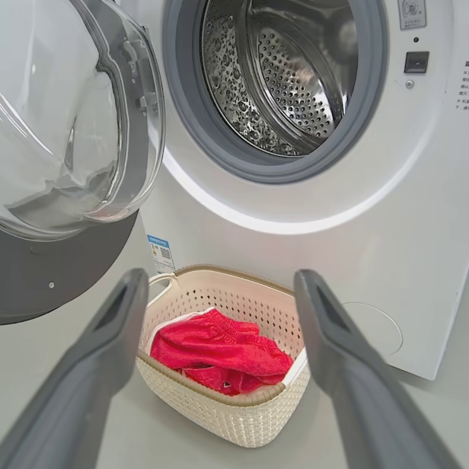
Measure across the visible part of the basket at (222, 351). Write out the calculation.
Real size ≈ 24.9 cm
Opposite edges: (202, 426), (245, 274)
Apparent size = √((245 − 202)² + (426 − 274)²) = 158 px
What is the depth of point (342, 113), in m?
0.441
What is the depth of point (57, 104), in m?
0.347
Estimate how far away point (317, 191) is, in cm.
51.3
